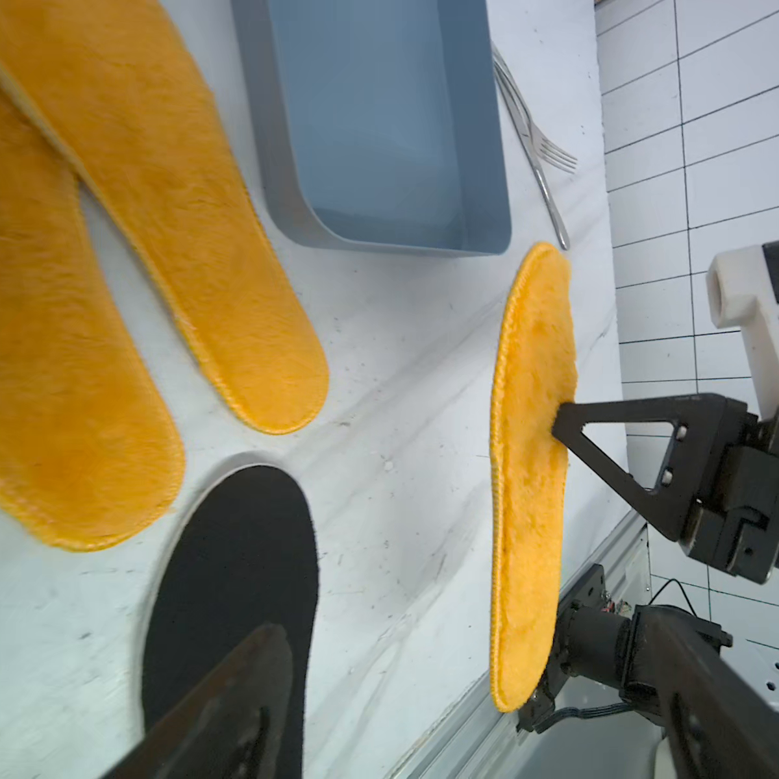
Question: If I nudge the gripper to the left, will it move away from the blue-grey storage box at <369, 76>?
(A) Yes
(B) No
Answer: B

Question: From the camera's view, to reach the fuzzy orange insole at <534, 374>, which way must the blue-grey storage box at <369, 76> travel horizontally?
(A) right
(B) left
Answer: A

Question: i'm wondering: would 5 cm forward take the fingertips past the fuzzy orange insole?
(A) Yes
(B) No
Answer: B

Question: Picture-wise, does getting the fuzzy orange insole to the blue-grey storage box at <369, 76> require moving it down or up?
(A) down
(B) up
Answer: B

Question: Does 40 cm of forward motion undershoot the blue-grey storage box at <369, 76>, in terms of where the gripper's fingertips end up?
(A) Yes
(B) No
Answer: B

